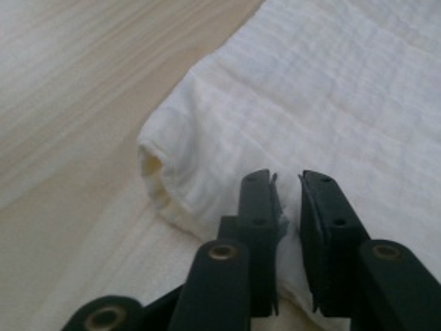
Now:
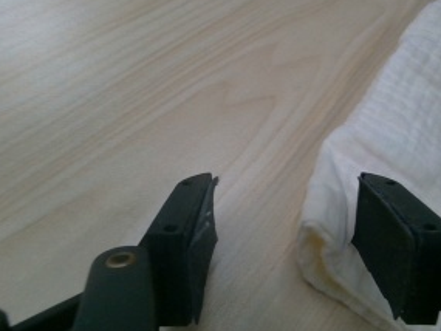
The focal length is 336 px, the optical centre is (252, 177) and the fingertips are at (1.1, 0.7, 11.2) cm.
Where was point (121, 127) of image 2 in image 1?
[90, 103]
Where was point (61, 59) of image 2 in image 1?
[21, 39]
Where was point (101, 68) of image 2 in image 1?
[64, 45]
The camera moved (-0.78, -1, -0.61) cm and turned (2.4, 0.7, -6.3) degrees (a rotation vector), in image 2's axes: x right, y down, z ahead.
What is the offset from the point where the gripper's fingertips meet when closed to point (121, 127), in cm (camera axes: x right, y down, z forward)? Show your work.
Match in image 1: (90, 103)
Lens distortion: small
Without the rotation = (90, 103) rotated by (-2.4, -0.7, 6.3) degrees = (95, 100)
Parallax in y = 100 - 127 = -27 px
Pixels from centre = 100 - 177 = -77 px
Depth = (focal length · move down - pixels from centre · move ahead) / parallax = (336 · (-1) - (-77) · (-0.61)) / (-27) = (-336 - 46.97) / (-27) = -382.97 / (-27) = 14.2 cm
Right of the camera = (x - centre x) · depth / focal length = (121 - 252) · 14.2 / 336 = -5.5 cm
Down from the camera = (y - centre y) · depth / focal length = (127 - 177) · 14.2 / 336 = -2.1 cm
Offset = (right, down, depth) - fingertips = (-5.5, -2.1, 14.2) - (1.1, 0.7, 11.2) = (-6.6, -2.8, 3.0) cm
Between the fingers? no
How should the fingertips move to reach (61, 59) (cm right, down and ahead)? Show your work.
Match in image 1: (21, 39)
Lens distortion: small
Without the rotation = (21, 39) rotated by (-2.4, -0.7, 6.3) degrees = (35, 30)
Parallax in y = 30 - 59 = -29 px
Pixels from centre = 30 - 177 = -147 px
Depth = (focal length · move down - pixels from centre · move ahead) / parallax = (336 · (-1) - (-147) · (-0.61)) / (-29) = (-336 - 89.67) / (-29) = -425.67 / (-29) = 14.7 cm
Right of the camera = (x - centre x) · depth / focal length = (61 - 252) · 14.7 / 336 = -8.4 cm
Down from the camera = (y - centre y) · depth / focal length = (59 - 177) · 14.7 / 336 = -5.2 cm
Offset = (right, down, depth) - fingertips = (-8.4, -5.2, 14.7) - (1.1, 0.7, 11.2) = (-9.5, -5.9, 3.5) cm
Between the fingers? no
